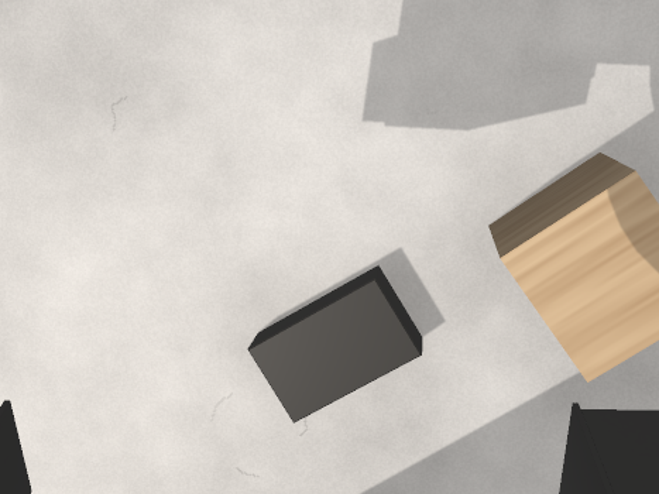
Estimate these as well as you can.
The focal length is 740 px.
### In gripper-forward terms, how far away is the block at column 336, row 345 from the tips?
About 8.9cm along the axis.

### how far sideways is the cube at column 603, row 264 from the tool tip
Something like 6.9cm to the right.

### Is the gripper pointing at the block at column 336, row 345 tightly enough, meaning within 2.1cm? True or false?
false

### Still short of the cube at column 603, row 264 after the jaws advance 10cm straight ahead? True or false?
false

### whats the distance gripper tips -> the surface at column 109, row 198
Distance is 13.9cm.

